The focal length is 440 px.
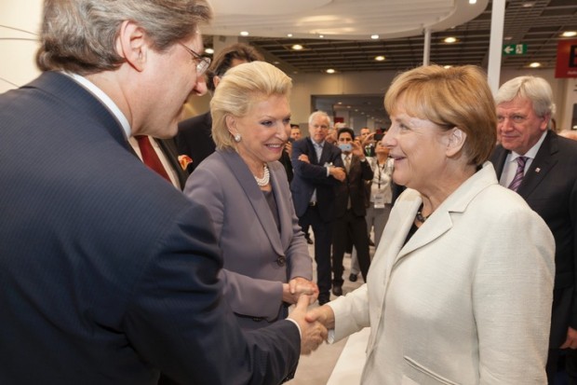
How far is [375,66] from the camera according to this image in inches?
598

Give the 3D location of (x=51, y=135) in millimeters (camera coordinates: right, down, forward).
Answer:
(-420, -101, 772)

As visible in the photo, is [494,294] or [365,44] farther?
[365,44]

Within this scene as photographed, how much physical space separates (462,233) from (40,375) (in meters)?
1.10

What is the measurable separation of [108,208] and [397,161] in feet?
3.49

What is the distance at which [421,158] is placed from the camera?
1.46 metres

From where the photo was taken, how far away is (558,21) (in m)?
9.37

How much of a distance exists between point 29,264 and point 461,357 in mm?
1138

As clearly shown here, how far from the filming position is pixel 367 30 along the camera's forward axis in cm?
862

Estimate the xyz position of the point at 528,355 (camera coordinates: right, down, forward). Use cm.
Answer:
(64, 43, 116)

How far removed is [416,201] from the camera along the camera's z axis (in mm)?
1667

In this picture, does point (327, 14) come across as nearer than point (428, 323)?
No

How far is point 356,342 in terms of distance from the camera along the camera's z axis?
3.63 metres

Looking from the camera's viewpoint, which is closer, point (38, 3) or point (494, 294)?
point (494, 294)

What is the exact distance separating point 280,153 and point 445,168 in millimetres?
735

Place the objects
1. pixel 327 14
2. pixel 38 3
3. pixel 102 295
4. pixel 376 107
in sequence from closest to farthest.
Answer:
pixel 102 295, pixel 38 3, pixel 327 14, pixel 376 107

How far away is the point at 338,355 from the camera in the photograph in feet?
11.6

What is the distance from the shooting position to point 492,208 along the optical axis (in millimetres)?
1235

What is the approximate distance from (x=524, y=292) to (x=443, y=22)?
7700 millimetres

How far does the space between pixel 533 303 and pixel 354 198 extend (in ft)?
12.8

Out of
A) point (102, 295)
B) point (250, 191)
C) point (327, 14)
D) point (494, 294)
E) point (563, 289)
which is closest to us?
point (102, 295)

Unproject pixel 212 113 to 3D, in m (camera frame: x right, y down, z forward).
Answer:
(-0.33, -0.34, 1.90)

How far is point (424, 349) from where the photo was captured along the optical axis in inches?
51.6
